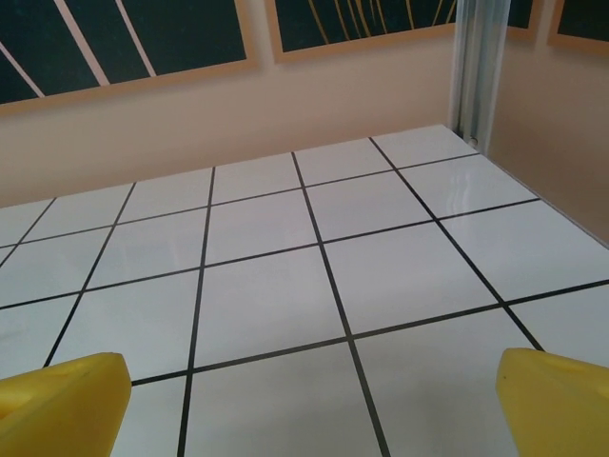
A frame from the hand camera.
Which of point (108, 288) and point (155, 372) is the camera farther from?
point (108, 288)
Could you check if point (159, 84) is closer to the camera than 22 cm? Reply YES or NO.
NO
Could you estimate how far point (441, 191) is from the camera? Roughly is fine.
approximately 36 cm
